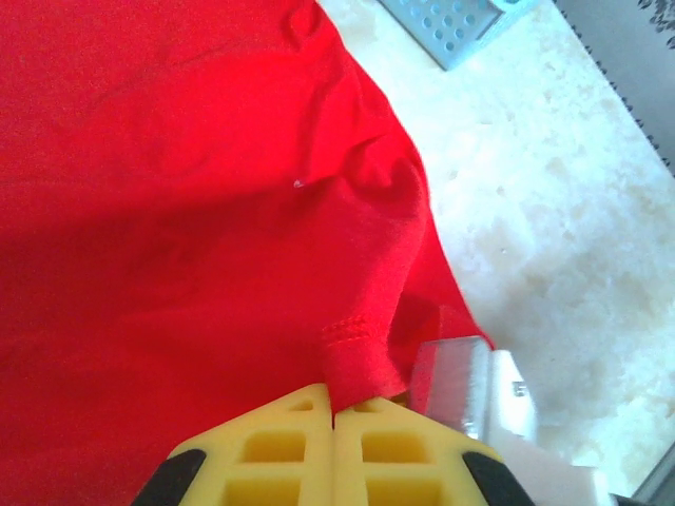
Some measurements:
The actual distance between the surface at [384, 409] and the surface at [289, 403] is close to 0.019 m.
Of the surface at [384, 409] and the surface at [455, 283], the more distant from the viewpoint is the surface at [455, 283].
The distance between the lens and the surface at [463, 442] is 0.067 m.
Of the surface at [350, 394] and the surface at [404, 131], the more distant from the viewpoint is the surface at [404, 131].
The distance from the surface at [404, 131] to the surface at [521, 293] is 0.163 m.
Along the camera's viewing axis, the surface at [521, 293] is 0.339 m out.
